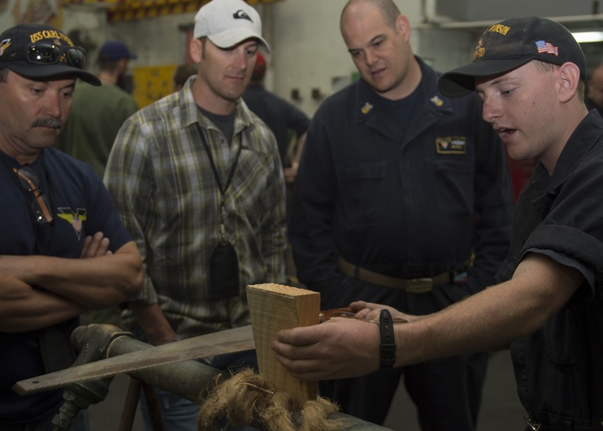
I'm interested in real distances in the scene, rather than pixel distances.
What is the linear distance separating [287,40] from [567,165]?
8.25 m

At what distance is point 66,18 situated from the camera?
12.8 m

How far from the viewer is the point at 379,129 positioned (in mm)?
2960

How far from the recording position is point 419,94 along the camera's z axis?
303 centimetres

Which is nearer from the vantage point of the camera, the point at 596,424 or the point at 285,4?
the point at 596,424

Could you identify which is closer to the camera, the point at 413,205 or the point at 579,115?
the point at 579,115

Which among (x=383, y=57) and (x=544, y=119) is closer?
(x=544, y=119)

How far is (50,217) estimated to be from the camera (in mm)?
2205

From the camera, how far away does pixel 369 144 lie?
2969mm

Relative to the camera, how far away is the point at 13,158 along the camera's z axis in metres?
2.17

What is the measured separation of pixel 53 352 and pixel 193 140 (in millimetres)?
1072

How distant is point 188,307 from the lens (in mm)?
2941

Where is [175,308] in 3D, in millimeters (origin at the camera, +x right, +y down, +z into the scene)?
(-487, 361, 2948)

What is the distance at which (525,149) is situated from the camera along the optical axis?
71.1 inches

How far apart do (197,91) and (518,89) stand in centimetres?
161

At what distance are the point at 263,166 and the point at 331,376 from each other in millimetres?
1822

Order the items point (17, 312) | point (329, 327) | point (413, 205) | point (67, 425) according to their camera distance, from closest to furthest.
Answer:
point (329, 327)
point (67, 425)
point (17, 312)
point (413, 205)

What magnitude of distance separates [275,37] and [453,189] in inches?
286

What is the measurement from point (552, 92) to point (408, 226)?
1.17 metres

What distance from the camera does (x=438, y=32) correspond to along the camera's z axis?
8697 mm

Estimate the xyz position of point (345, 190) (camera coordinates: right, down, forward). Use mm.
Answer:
(175, -98, 3010)

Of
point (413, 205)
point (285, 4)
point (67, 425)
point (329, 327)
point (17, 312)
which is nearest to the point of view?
point (329, 327)

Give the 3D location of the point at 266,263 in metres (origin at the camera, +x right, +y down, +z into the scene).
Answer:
(-0.15, 0.20, 3.14)
